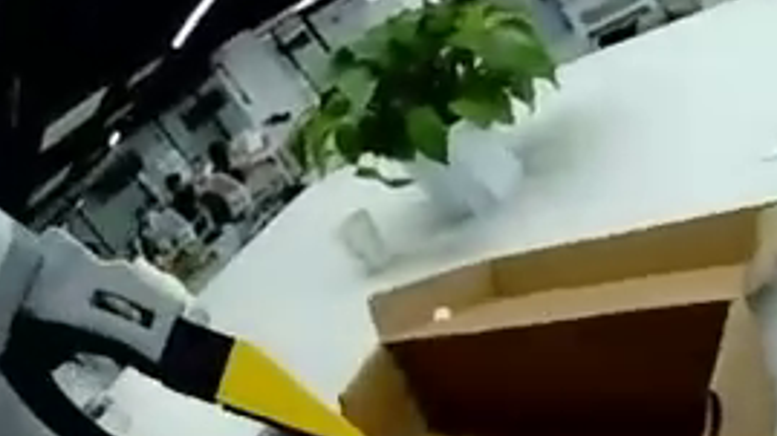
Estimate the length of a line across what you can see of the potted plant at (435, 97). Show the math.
Physical size ≈ 24.1 cm
Edge pixels: (333, 59), (509, 124)
Size in pixels = √((509 - 333)² + (124 - 59)²) = 188 px
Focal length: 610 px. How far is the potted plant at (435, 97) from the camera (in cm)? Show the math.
Distance = focal length × physical size / size in pixels = 610 × 24.1 / 188 = 78.2 cm
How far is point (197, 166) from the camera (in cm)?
596.0
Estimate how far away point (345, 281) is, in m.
0.980
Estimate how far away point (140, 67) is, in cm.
527.4
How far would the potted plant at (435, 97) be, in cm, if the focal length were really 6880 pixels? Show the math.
Distance = focal length × physical size / size in pixels = 6880 × 24.1 / 188 = 882.0 cm
